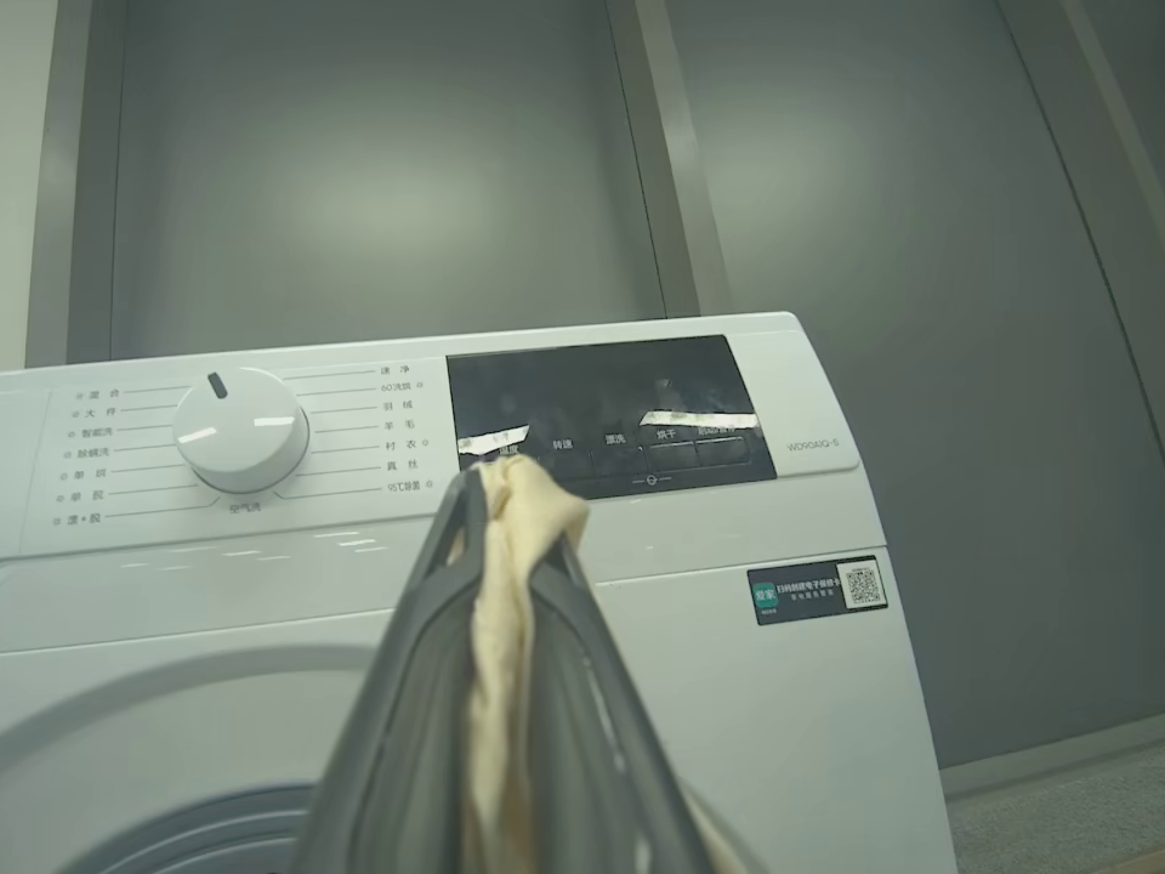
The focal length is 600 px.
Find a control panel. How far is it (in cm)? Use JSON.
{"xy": [589, 413], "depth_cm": 26.0}
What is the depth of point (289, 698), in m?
0.23
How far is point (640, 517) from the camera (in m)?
0.25
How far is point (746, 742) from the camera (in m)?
0.24
